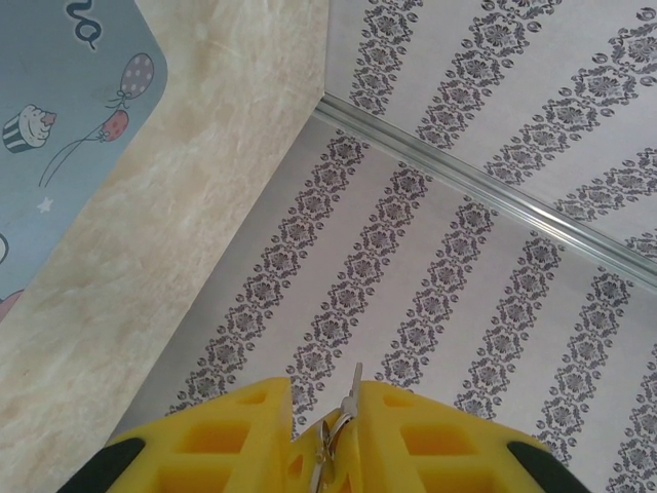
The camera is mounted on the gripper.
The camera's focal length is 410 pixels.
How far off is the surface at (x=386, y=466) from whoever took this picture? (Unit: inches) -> Roughly 2.3 in.
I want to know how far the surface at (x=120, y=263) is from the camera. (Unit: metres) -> 0.354 m.
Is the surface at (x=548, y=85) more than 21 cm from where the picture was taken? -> yes
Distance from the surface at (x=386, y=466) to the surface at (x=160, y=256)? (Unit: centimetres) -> Close to 40.6 cm.
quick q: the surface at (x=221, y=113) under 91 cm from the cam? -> yes
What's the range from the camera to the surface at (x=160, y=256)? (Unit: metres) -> Its depth is about 0.422 m.
